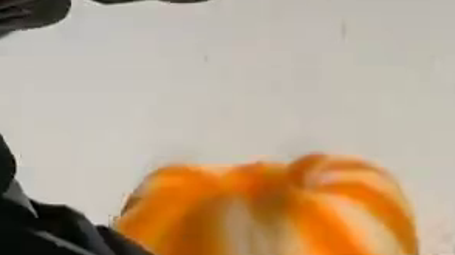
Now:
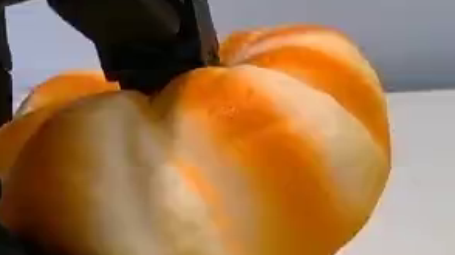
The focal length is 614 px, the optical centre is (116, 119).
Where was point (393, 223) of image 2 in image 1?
out of view
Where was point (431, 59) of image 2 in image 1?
out of view
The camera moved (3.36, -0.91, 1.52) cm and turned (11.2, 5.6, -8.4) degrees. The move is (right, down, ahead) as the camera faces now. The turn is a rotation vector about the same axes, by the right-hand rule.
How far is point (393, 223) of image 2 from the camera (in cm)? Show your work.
Same point in image 1: out of view, so can't triangulate
Estimated depth ≈ 28.8 cm
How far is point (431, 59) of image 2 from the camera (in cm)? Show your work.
Same point in image 1: out of view, so can't triangulate
Estimated depth ≈ 41.3 cm
